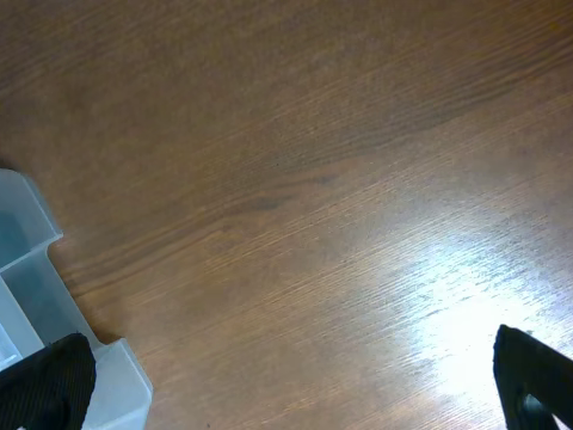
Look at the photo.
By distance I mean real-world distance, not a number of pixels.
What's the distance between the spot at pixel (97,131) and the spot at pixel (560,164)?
0.397 meters
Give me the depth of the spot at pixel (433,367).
0.362 meters
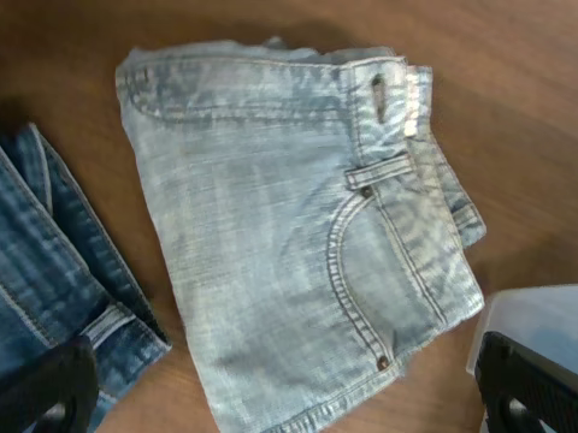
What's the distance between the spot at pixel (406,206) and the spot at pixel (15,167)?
0.237 meters
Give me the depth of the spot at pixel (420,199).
0.267 meters
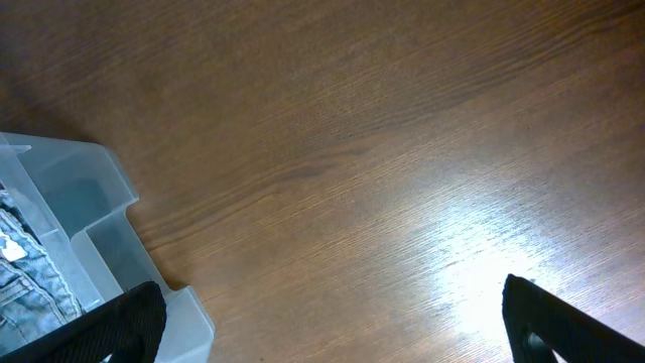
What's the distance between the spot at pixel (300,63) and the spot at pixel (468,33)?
0.167 meters
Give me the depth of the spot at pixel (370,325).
0.356 meters
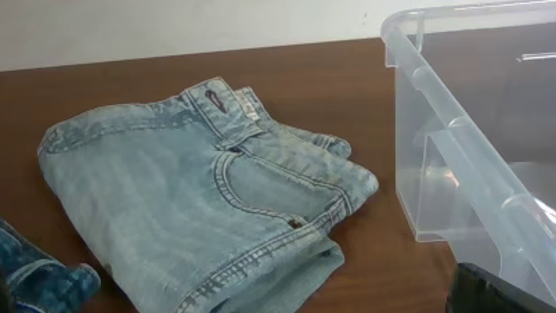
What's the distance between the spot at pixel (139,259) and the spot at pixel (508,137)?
0.292 meters
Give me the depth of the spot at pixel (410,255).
0.319 meters
